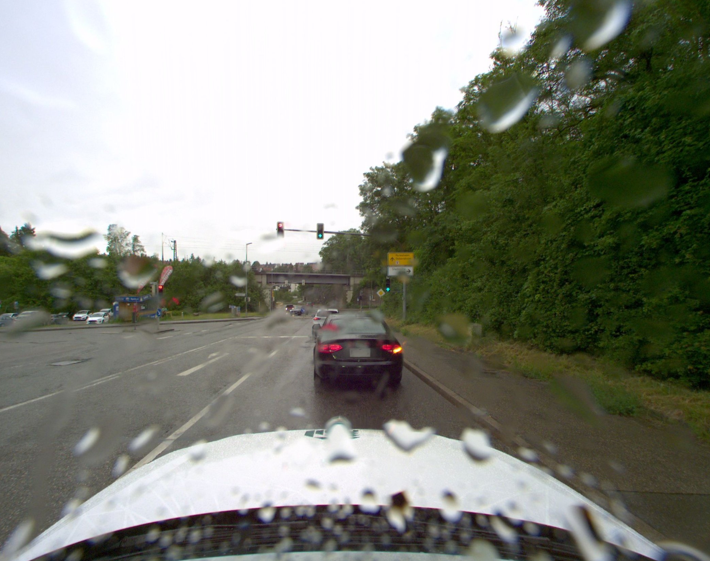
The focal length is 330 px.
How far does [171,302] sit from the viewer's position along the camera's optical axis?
5510cm

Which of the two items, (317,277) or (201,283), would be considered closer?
(201,283)

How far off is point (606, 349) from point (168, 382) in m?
8.63

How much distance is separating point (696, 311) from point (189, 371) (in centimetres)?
931

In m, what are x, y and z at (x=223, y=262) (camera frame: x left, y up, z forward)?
(28.56, 3.69, 69.20)

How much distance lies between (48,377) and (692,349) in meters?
12.0

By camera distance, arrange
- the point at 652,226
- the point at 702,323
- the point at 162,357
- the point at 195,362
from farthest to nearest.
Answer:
the point at 162,357 → the point at 195,362 → the point at 652,226 → the point at 702,323

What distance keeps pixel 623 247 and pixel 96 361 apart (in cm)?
1297

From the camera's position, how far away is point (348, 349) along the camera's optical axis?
590 centimetres

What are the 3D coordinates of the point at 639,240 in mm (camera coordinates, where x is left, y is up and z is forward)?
(-4454, 600, 5683)

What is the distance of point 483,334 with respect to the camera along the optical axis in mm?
10981

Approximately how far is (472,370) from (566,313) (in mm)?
2342

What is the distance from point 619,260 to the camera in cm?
622

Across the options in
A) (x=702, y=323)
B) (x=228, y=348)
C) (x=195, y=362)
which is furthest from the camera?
(x=228, y=348)

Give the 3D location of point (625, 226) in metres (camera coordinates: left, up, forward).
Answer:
(-4.43, 0.86, 5.96)

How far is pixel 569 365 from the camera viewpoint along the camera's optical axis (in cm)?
713

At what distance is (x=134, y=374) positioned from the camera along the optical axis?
7106 millimetres

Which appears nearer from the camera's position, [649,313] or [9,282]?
[649,313]

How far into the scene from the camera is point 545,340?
26.8 feet

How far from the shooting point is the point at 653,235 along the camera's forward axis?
18.3 ft

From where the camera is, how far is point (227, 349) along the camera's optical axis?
454 inches

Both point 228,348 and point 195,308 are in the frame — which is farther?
point 195,308

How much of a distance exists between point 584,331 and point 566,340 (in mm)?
473
